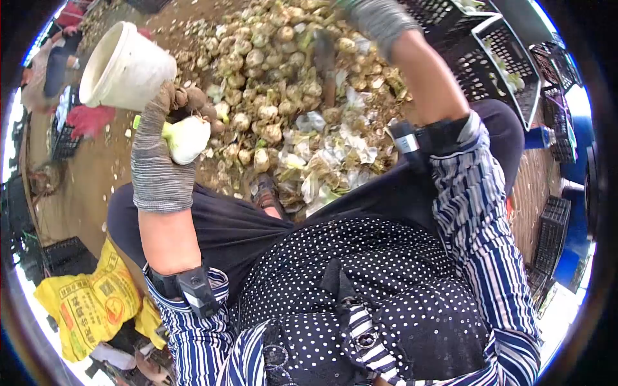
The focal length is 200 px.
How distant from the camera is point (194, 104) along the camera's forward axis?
15.8 centimetres

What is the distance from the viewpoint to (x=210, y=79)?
558mm

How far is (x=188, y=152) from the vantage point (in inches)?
6.24

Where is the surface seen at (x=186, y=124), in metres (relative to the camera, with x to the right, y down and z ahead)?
(-0.106, -0.065, 0.157)

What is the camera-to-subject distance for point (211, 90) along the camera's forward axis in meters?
0.563

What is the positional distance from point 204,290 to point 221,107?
52.8 cm

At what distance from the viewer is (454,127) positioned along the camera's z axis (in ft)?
0.481

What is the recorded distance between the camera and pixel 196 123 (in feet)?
0.521

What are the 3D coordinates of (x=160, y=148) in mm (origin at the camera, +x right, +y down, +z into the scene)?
(-126, -40, 146)

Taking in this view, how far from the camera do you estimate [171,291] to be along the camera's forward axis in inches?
7.08

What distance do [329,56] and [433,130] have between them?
392 mm

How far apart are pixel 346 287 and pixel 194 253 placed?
180mm

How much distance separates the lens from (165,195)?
0.161m

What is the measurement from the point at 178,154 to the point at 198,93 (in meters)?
0.061

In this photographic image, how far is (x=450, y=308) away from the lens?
4.00 inches

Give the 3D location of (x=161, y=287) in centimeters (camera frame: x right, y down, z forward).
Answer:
(-16.3, 11.3, 17.5)

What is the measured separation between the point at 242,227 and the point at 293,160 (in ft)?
0.865
